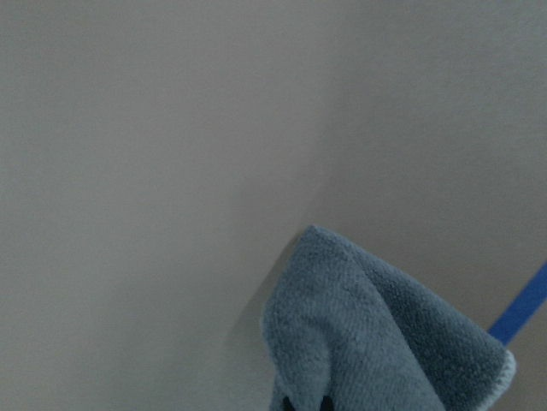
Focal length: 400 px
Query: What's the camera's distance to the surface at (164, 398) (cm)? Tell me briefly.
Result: Maybe 22.2 centimeters.
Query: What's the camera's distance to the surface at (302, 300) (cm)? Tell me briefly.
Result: Maybe 16.3 centimeters.
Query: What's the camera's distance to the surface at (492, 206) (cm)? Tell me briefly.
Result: Maybe 17.3 centimeters.
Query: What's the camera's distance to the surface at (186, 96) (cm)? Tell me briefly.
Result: Maybe 20.4 centimeters.
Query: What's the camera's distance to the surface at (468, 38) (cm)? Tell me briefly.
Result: Maybe 17.0 centimeters.
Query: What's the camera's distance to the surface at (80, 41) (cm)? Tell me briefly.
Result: Maybe 21.6 centimeters.
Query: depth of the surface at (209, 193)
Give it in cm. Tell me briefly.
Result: Roughly 20.5 centimeters.
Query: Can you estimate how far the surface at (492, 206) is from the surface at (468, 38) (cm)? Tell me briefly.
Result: Roughly 7.4 centimeters.
